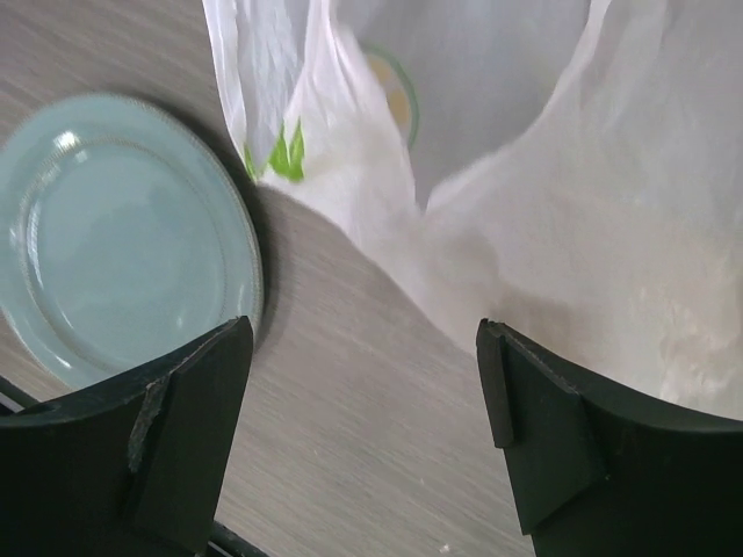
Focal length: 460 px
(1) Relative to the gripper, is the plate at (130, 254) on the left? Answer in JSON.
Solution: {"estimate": true}
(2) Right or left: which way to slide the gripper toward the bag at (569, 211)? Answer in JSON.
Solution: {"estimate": "right"}
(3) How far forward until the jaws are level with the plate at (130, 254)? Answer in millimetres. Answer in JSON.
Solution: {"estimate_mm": 130}
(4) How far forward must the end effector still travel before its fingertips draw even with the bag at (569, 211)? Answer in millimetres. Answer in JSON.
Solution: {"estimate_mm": 21}
